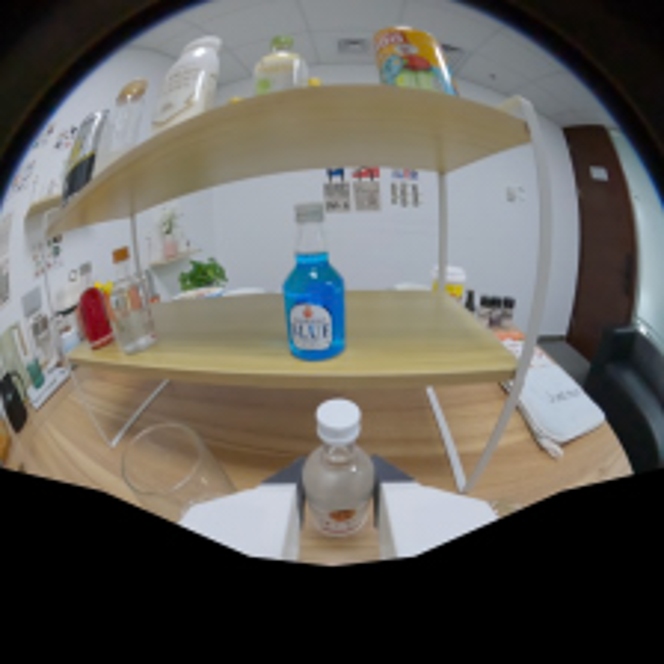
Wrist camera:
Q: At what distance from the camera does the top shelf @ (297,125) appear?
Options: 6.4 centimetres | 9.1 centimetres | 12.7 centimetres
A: 12.7 centimetres
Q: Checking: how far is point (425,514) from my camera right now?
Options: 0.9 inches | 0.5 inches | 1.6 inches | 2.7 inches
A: 2.7 inches
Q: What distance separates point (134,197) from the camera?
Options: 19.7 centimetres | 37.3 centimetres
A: 19.7 centimetres
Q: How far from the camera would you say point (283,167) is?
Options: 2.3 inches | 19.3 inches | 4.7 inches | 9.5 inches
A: 9.5 inches
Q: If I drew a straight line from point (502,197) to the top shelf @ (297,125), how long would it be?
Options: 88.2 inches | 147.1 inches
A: 88.2 inches
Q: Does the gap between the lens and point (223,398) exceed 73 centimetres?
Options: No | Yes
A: No
